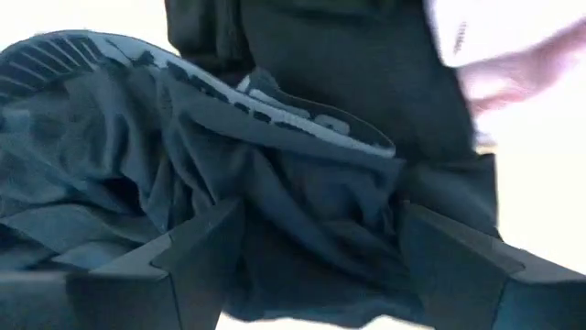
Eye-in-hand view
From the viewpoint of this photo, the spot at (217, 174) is 104 millimeters away.
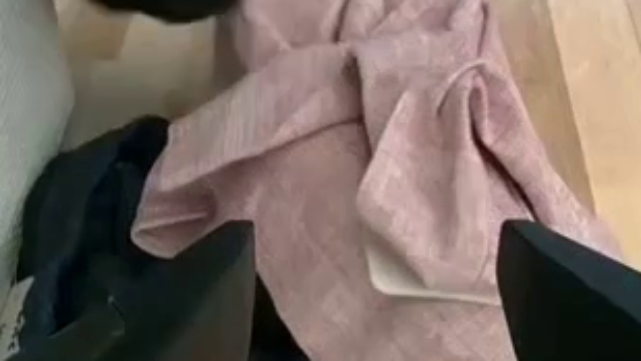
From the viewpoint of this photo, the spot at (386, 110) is 228 millimeters away.
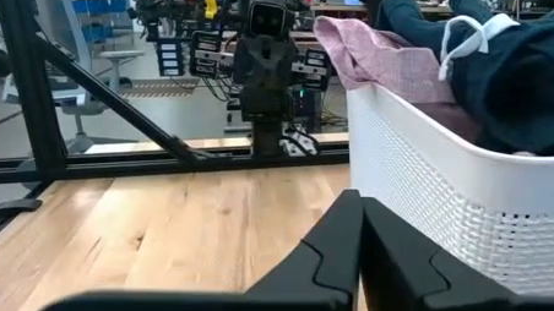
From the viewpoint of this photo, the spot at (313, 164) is 714 millimeters away.
